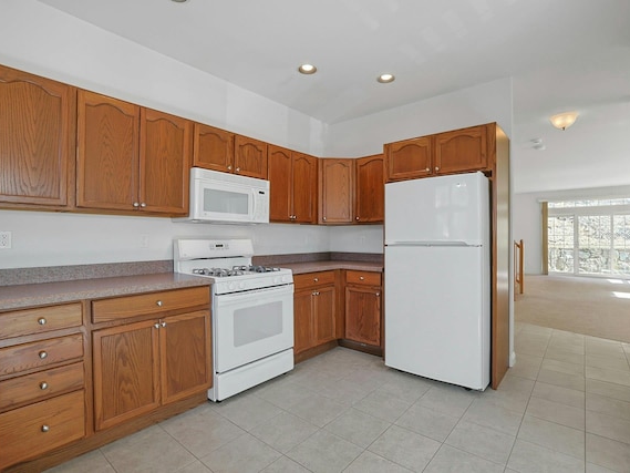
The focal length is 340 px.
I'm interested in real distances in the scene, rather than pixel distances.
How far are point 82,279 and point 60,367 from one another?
0.72m

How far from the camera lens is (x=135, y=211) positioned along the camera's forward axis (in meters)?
2.39

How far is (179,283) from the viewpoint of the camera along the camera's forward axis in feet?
7.38

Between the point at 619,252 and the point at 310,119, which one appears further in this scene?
the point at 619,252

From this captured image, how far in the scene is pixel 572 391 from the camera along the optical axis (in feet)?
8.39

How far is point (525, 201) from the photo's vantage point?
10.2 metres

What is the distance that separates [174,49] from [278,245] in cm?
204

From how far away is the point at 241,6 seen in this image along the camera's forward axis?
218cm

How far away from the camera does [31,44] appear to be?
2195 mm

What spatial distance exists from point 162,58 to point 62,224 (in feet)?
5.02

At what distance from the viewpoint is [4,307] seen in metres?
1.59

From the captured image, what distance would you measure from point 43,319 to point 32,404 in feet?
1.36

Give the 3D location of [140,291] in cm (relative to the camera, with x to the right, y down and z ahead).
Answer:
(-105, 33, 206)

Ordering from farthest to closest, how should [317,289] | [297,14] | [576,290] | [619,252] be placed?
[619,252] → [576,290] → [317,289] → [297,14]

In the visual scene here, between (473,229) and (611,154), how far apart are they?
5.28 metres

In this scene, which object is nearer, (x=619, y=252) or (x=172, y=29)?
(x=172, y=29)

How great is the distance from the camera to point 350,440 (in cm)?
200

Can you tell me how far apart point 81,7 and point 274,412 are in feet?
9.71

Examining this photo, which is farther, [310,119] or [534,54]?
[310,119]

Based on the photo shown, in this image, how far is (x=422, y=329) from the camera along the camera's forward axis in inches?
108

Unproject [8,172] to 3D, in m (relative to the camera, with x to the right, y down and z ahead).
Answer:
(-1.65, -0.35, 1.88)

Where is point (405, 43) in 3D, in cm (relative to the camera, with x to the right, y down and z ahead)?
(69, -147, 254)

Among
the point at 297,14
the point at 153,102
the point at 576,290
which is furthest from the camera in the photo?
the point at 576,290
